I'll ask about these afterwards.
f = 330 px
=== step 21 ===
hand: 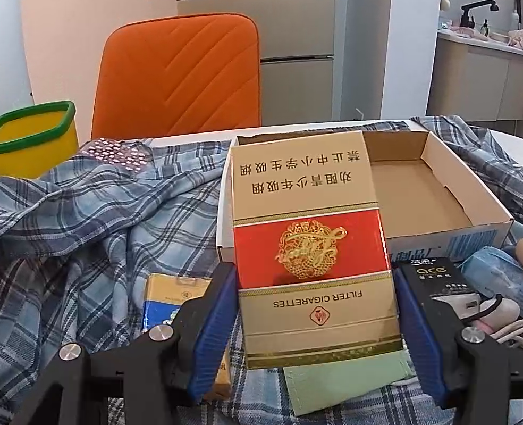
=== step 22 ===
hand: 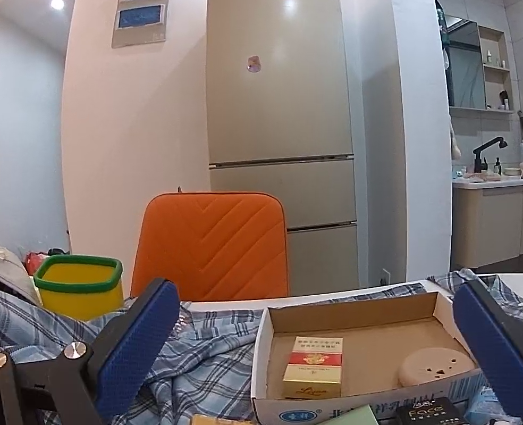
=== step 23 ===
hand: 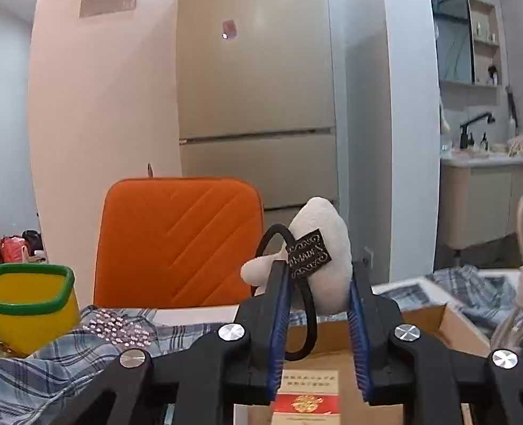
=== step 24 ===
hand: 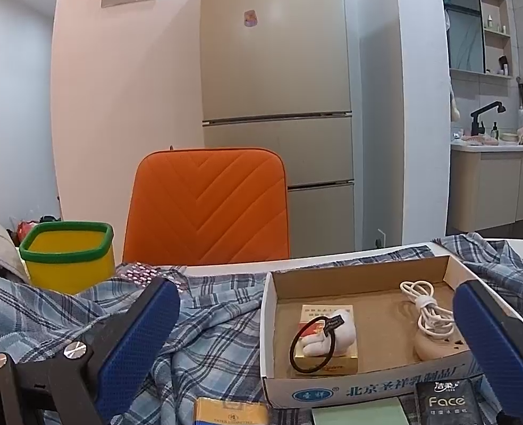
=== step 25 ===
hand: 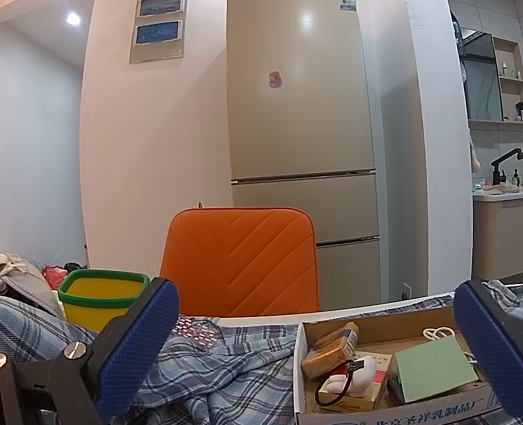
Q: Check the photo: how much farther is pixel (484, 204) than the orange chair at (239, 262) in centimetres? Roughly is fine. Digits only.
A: 63
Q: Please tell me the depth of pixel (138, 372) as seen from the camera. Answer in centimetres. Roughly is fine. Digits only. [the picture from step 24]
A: 9
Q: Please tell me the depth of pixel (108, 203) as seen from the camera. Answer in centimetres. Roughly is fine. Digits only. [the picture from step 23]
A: 60
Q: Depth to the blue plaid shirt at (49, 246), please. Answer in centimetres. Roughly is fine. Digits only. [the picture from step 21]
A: 21
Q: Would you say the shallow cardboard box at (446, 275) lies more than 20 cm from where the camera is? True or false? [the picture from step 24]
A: True
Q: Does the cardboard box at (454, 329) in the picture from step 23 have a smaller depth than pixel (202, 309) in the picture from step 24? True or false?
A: True
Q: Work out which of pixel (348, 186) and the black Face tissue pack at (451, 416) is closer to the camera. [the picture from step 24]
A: black Face tissue pack at (451, 416)
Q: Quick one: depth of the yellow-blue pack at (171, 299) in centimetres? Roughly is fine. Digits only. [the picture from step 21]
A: 21
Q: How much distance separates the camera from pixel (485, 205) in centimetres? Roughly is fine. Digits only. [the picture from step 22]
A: 126
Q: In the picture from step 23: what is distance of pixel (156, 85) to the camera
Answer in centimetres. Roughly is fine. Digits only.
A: 141
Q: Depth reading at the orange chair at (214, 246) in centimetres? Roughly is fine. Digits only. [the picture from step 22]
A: 64
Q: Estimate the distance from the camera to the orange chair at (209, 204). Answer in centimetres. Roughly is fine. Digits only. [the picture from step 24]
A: 61
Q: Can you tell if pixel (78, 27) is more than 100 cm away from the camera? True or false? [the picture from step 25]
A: True
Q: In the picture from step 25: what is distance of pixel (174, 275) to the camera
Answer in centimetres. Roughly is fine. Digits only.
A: 69
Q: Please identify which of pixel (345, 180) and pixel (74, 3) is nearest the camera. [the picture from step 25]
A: pixel (345, 180)
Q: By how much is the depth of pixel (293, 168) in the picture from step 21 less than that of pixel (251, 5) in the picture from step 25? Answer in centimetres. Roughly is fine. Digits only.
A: 95
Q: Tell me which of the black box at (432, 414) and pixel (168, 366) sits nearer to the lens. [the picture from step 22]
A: black box at (432, 414)
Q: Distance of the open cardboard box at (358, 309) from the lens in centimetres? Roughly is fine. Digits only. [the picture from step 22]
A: 41
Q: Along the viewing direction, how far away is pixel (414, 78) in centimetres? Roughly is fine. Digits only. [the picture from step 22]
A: 118
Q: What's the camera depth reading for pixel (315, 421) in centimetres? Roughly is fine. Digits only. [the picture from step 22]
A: 24
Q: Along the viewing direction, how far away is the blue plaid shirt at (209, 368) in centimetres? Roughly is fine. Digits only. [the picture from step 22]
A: 35
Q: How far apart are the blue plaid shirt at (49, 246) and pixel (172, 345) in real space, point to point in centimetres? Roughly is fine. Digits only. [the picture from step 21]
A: 19
